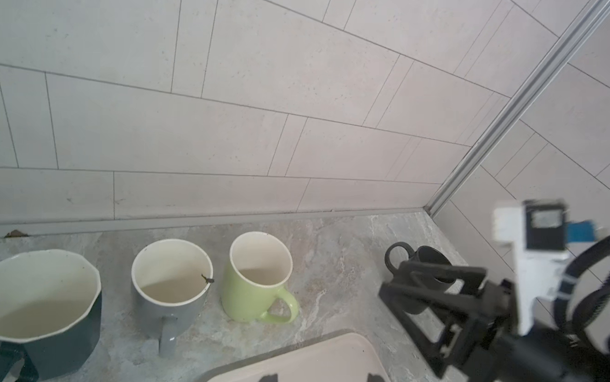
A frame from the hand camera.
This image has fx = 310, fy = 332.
Operator: Figure out whether the spot at pixel (459, 88) or the spot at pixel (354, 296) is nearer the camera.
Robot: spot at pixel (354, 296)
Operator: What distance is the spot at pixel (310, 220) from the camera at in inches? Leave out the unit.
Robot: 25.4
Operator: Is the spot at pixel (514, 243) set back farther from the camera than the spot at pixel (234, 196)?
Robot: no
Operator: From this vantage point, how far off is the spot at pixel (170, 38) in inches? Leave out the unit.
Robot: 14.9
